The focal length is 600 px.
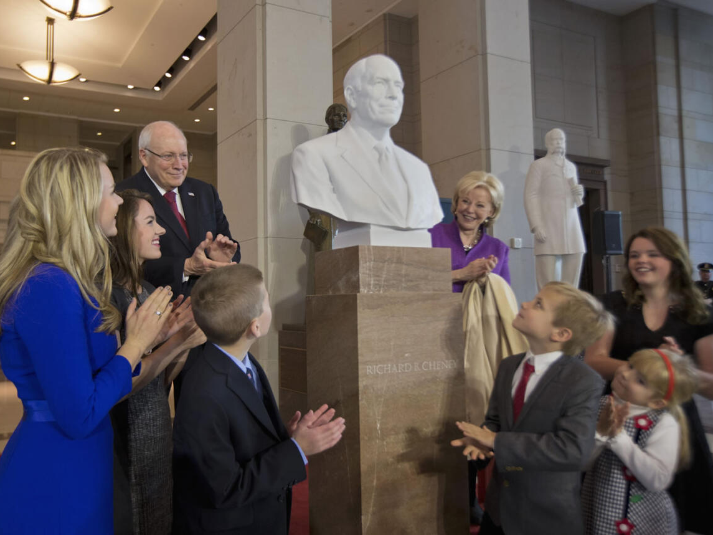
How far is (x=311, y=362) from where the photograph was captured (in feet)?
7.89

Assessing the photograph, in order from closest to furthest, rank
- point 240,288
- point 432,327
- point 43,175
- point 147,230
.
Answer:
point 43,175
point 240,288
point 147,230
point 432,327

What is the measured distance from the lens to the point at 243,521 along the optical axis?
5.37 feet

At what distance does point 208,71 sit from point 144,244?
33.7 ft

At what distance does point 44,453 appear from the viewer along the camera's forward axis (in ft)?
4.55

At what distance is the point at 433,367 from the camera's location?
2.36 m

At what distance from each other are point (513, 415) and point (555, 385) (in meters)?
0.19

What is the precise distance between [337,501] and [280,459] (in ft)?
2.55

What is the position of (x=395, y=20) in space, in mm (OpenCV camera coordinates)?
(641, -4033, 9836)

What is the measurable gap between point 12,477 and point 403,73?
9.49m

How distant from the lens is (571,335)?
1.91 metres

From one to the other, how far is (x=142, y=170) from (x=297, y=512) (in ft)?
6.40

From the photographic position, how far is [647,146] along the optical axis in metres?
10.3

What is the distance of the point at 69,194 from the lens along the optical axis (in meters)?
1.46

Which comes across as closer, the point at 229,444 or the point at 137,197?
the point at 229,444

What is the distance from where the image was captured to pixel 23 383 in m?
1.40

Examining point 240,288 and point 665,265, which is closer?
point 240,288

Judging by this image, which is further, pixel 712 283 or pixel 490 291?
pixel 712 283

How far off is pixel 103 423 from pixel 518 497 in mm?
1241

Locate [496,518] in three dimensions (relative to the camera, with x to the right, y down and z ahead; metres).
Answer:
(0.47, 0.83, 2.00)

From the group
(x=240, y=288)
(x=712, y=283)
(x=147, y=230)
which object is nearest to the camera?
(x=240, y=288)

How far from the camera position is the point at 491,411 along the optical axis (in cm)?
207

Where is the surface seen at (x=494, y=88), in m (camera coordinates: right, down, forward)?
(1.38, -1.79, 6.01)
